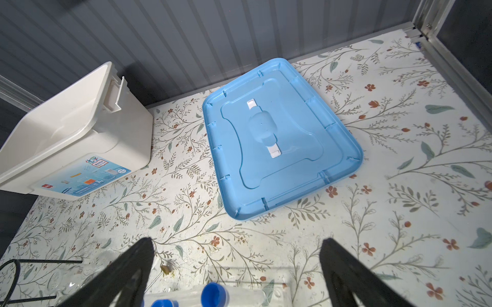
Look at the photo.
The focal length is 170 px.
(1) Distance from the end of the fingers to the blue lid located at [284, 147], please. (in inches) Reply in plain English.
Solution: The gap between the jaw tips and the blue lid located at [284, 147] is about 10.2 inches.
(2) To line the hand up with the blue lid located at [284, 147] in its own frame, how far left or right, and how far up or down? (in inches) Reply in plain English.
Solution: The in-plane displacement from the gripper axis to the blue lid located at [284, 147] amounts to 3.7 inches right and 2.3 inches down.
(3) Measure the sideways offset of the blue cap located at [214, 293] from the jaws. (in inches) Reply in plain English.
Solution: The sideways correction needed to align the end effector with the blue cap located at [214, 293] is 0.6 inches left.
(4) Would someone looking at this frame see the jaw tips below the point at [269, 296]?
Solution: No.
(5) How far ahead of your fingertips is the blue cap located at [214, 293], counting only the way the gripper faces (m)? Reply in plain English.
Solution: The along-axis distance from the fingertips to the blue cap located at [214, 293] works out to 0.006 meters.
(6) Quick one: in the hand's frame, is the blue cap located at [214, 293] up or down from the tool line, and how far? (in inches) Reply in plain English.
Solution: The up/down move of the end effector in its own frame that lines it up with the blue cap located at [214, 293] is 2.2 inches down.
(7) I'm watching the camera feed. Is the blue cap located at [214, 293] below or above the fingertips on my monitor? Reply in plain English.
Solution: In the camera image, the blue cap located at [214, 293] is below the fingertips.
